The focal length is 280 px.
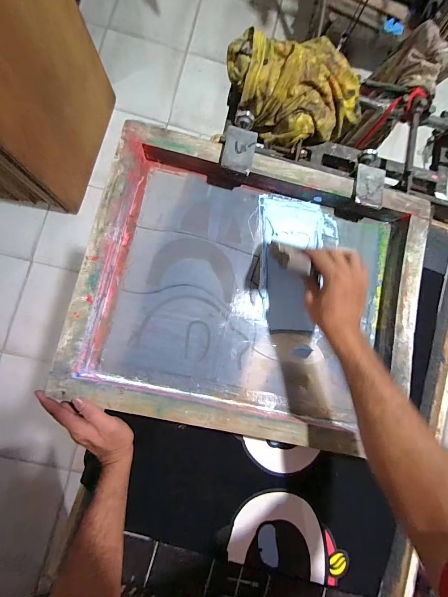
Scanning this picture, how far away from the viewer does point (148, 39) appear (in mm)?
1377

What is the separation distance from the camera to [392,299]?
516 millimetres

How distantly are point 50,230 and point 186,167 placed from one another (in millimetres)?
947

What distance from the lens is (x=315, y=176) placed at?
1.697ft

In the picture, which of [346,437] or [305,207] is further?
[305,207]

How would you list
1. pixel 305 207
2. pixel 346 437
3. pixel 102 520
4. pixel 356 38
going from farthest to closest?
1. pixel 356 38
2. pixel 305 207
3. pixel 346 437
4. pixel 102 520

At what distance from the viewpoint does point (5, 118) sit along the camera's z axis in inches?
31.78

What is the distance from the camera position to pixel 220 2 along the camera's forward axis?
152.6 cm

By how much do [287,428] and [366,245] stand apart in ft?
1.217

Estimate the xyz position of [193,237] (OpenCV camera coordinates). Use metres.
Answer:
(-0.056, -0.110, 0.510)

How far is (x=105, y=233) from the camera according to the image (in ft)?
1.489

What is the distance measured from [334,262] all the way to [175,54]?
5.103ft

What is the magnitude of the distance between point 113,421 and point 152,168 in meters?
0.441

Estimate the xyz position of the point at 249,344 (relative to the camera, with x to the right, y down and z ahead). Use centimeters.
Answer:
(4.4, 8.2, 48.8)

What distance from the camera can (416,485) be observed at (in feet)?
0.975

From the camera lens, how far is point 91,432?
39.1 centimetres

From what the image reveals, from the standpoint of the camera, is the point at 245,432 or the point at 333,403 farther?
the point at 333,403

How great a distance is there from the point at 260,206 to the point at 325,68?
25.1 cm

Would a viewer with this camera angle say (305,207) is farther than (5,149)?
No

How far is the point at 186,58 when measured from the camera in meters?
1.454

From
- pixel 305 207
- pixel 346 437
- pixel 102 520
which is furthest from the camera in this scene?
pixel 305 207

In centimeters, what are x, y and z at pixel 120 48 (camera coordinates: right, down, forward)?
(-48.6, -116.8, 134.7)

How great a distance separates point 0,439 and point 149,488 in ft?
3.315
